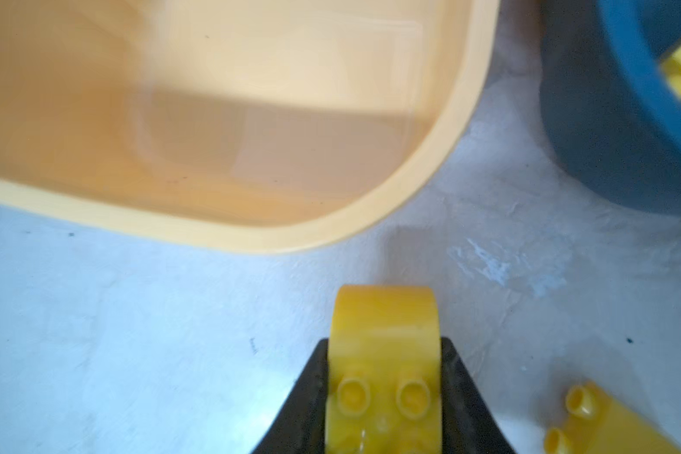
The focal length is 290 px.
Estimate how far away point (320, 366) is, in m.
0.081
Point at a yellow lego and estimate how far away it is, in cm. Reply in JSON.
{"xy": [383, 355], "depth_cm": 8.1}
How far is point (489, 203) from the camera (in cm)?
12.1
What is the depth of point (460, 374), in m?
0.078
